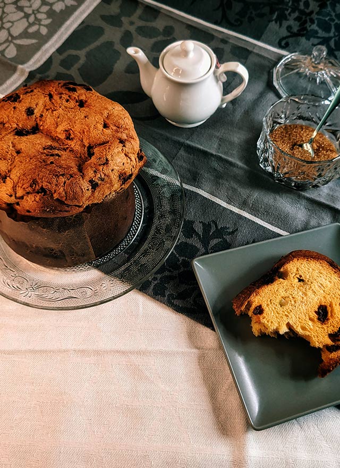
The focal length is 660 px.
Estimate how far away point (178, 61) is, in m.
0.937
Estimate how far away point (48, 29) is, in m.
1.127
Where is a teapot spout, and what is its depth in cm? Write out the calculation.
Location: (143, 68)
Edge pixels: (135, 47), (150, 97)
Span in pixels = √((150 − 135)² + (97 − 47)²) = 52 px
Real span ≈ 7.7 cm
Depth = focal length × real span / span in pixels = 660 × 7.7 / 52 = 97.7 cm
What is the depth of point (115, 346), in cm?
83.4
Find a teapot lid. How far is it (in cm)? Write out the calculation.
Location: (187, 60)
Edge pixels: (163, 61), (211, 60)
Span in pixels = √((211 − 163)² + (61 − 60)²) = 48 px
Real span ≈ 6.8 cm
Depth = focal length × real span / span in pixels = 660 × 6.8 / 48 = 93.5 cm
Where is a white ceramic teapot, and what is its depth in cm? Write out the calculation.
Location: (187, 82)
Edge pixels: (140, 72), (241, 91)
Span in pixels = √((241 − 140)² + (91 − 72)²) = 103 px
Real span ≈ 15.0 cm
Depth = focal length × real span / span in pixels = 660 × 15.0 / 103 = 96.1 cm
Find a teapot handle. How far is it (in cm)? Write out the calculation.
Location: (239, 72)
Edge pixels: (223, 107), (235, 61)
Span in pixels = √((235 − 223)² + (107 − 61)²) = 48 px
Real span ≈ 6.9 cm
Depth = focal length × real span / span in pixels = 660 × 6.9 / 48 = 94.9 cm
